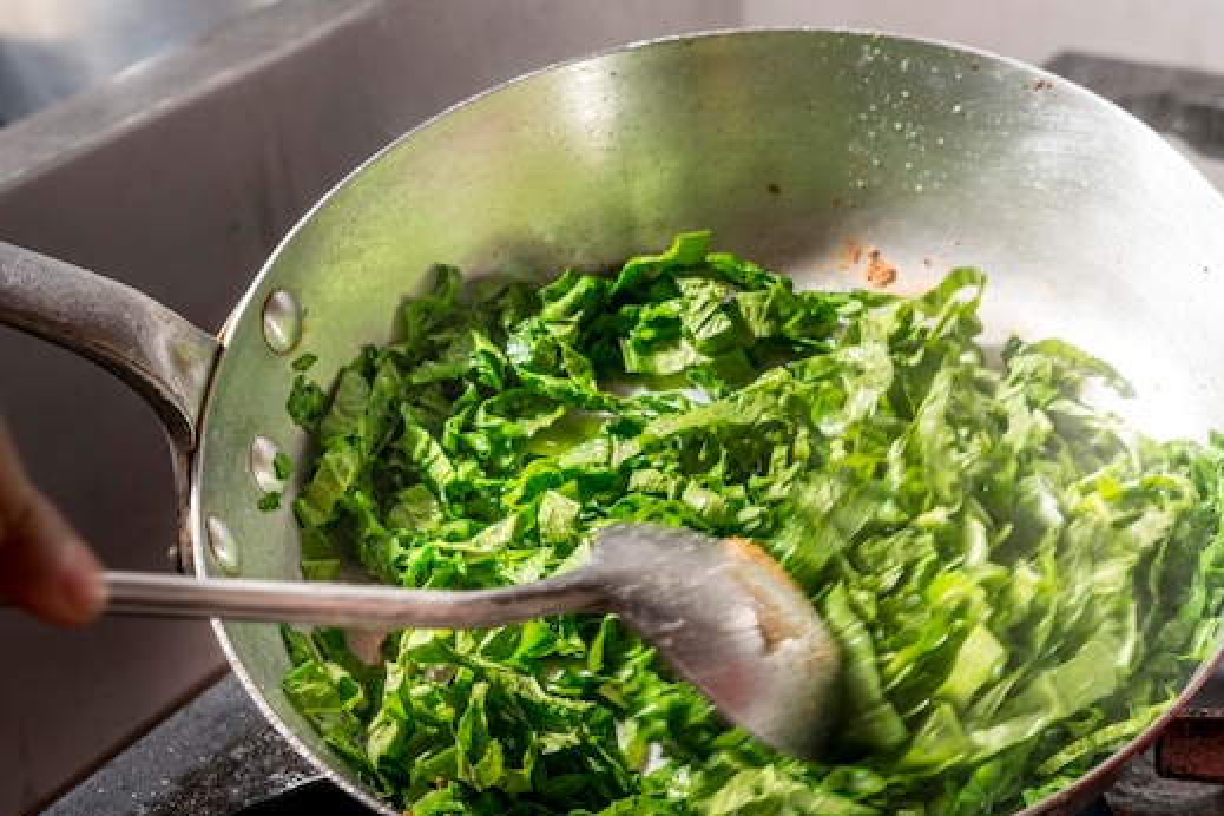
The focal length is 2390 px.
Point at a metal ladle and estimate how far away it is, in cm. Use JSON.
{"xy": [628, 581], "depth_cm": 59.5}
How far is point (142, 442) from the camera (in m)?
0.878
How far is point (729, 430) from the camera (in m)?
0.735
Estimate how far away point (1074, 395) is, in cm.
76.0
